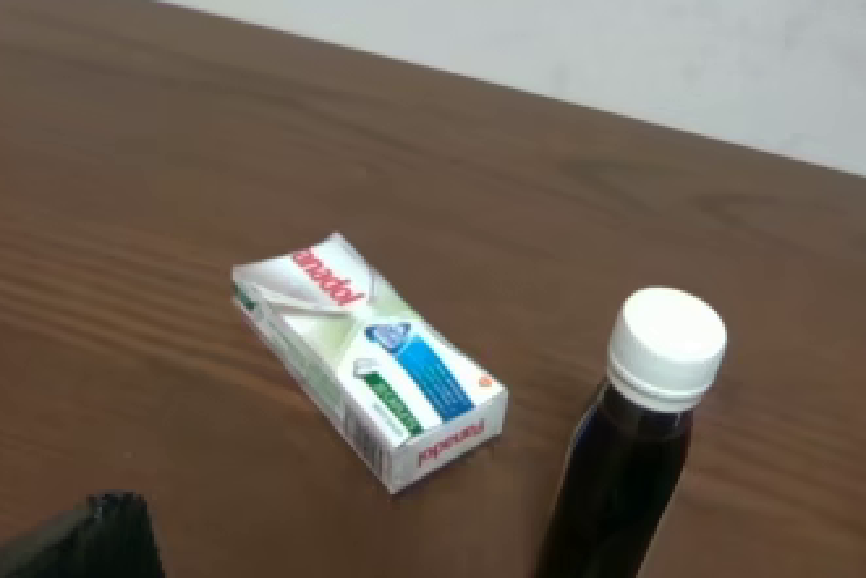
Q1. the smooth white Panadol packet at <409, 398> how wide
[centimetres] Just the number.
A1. 4.8

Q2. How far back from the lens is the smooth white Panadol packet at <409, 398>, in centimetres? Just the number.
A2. 29.5

